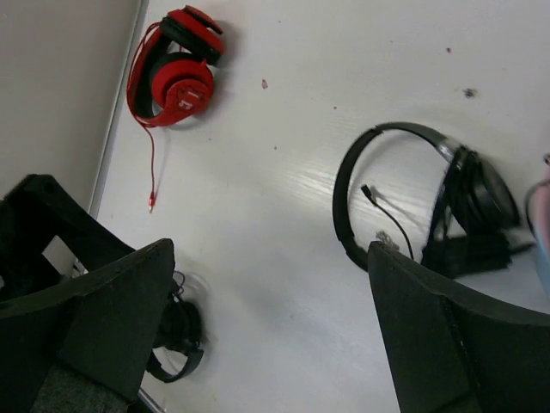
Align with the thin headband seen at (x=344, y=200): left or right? Right, that's it.
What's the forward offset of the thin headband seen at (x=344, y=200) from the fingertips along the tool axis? Still 6.5 inches.
